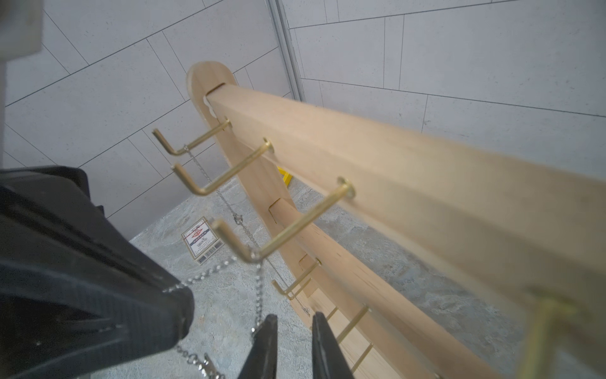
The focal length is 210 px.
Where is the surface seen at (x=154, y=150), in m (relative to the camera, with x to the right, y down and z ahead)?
(-0.364, -0.123, 0.558)

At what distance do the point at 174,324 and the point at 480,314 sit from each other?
1.039 ft

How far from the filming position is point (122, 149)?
51.9cm

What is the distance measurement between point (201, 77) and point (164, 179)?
1.901ft

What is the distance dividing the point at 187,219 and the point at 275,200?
0.419 metres

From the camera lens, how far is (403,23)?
0.376 meters

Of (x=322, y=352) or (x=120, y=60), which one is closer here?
(x=322, y=352)

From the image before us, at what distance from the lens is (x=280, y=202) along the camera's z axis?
17.8cm

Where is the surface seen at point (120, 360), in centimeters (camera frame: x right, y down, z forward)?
(-6.0, 5.2, 7.4)

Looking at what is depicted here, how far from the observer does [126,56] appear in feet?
1.504

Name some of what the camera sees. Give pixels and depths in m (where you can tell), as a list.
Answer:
- brass hook (295, 226)
- necklace (259, 288)
- jewelry display stand (426, 183): 0.040 m

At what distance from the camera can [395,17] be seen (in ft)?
1.246

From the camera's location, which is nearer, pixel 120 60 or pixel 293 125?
pixel 293 125

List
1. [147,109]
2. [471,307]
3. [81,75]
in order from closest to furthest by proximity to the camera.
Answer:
1. [471,307]
2. [81,75]
3. [147,109]

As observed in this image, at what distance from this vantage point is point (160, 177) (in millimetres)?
590

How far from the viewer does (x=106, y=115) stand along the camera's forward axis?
18.84 inches

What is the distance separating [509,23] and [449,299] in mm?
348

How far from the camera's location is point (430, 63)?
1.248ft
